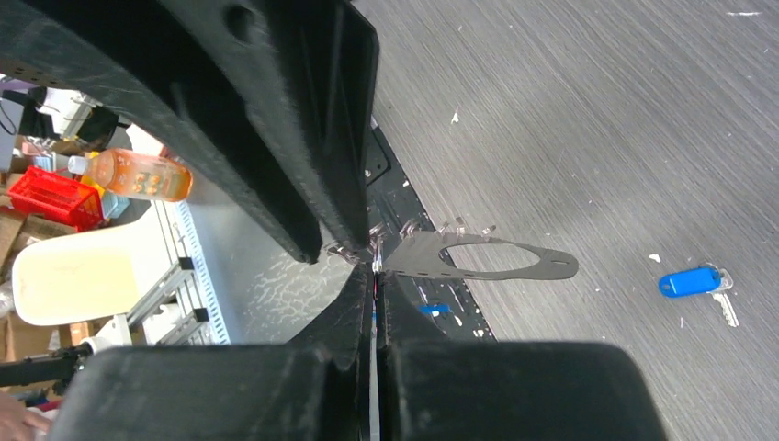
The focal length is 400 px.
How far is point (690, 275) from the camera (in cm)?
37.6
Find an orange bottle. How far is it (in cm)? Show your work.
Position in the image: (139, 175)
Endpoints: (125, 195), (134, 151)
Apparent span = √((134 - 125)² + (195 - 151)²) = 45 px
Actual span ≈ 8.6 cm
Distance from the camera = focal length · actual span / apparent span = 400 · 8.6 / 45 = 76.4 cm
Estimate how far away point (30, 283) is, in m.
1.440
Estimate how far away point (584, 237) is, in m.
0.432
